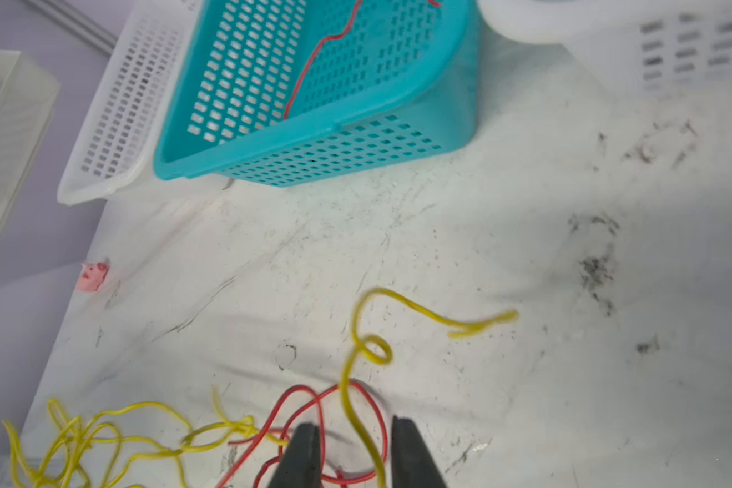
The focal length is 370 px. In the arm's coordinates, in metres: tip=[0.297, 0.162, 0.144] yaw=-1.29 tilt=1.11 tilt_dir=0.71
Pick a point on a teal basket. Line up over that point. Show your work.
Teal basket: at (385, 99)
Where the gripper would land: (512, 437)
Gap right in the picture ~ 0.007 m (measured in the arm's xy plane; from this camera angle, the point appears left of the landing spot)
Gap up in the picture ~ 0.118 m
Picture right, in the arm's axes = (cos(yaw), sin(yaw)) = (cos(-1.29), sin(-1.29)) = (0.277, -0.961)
Picture up, in the arm's axes = (-sin(yaw), cos(yaw)) = (0.961, 0.277)
Move = gap right * picture right + gap up * picture up = 0.007 * (0.277, -0.961) + 0.118 * (0.961, 0.277) = (0.115, 0.026) m
New position = tip + move = (0.297, 0.162) + (0.115, 0.026) = (0.412, 0.188) m
Length of the move = sqrt(0.115**2 + 0.026**2) = 0.118 m
Already lined up (within 0.02 m)? 0.118 >= 0.02, so no
